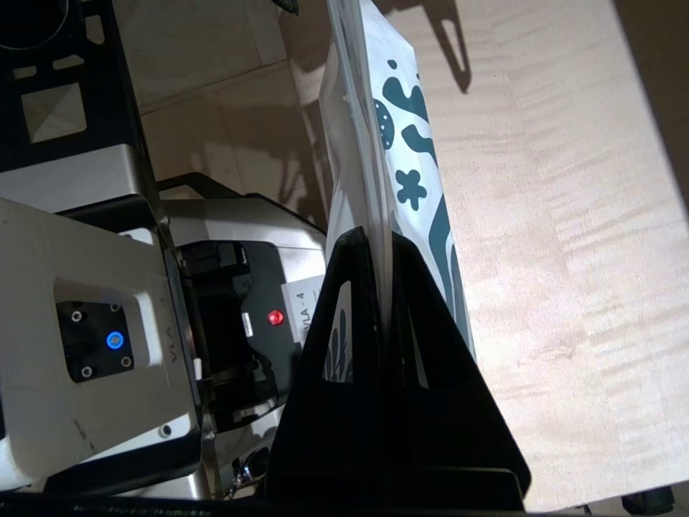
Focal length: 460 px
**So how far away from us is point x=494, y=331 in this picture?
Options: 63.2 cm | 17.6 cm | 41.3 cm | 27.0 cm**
27.0 cm

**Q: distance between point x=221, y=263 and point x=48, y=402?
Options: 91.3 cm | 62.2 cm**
62.2 cm

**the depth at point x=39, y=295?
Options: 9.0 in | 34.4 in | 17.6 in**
9.0 in

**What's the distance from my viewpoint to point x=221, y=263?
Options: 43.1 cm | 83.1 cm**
83.1 cm

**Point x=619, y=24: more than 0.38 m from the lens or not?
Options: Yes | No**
No

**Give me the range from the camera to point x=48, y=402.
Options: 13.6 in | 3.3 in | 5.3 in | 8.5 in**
8.5 in

